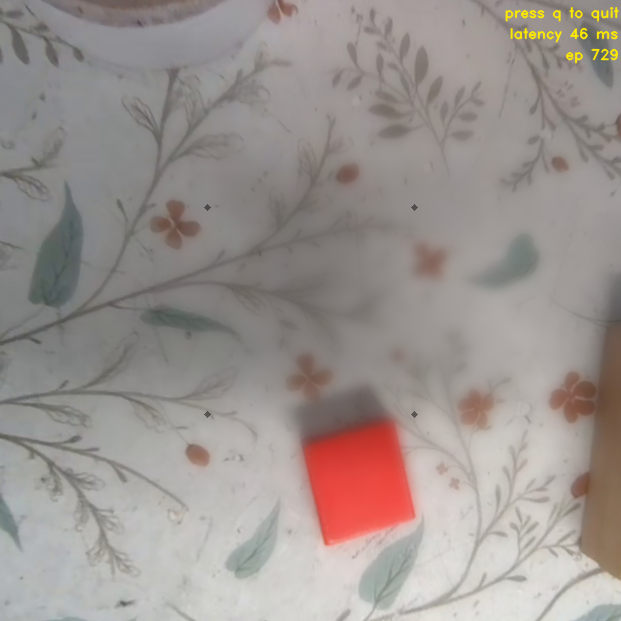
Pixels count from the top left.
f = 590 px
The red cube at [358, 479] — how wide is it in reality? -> 0.029 m
